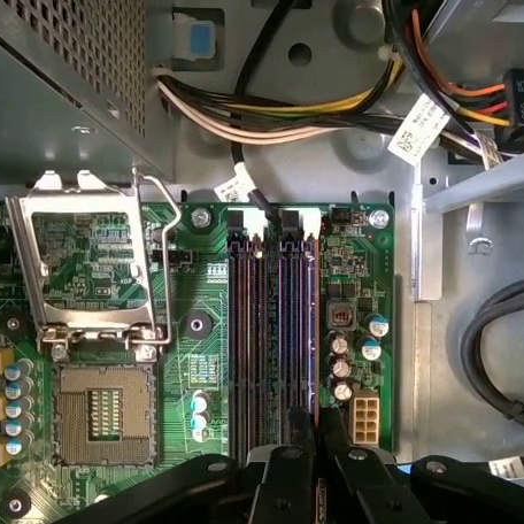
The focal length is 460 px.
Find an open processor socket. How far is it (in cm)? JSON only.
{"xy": [105, 415], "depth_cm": 18.6}
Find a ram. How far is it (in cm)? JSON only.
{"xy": [309, 311], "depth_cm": 17.2}
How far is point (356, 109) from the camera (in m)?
0.184
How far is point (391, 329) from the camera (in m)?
0.190
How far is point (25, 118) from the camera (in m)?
0.108
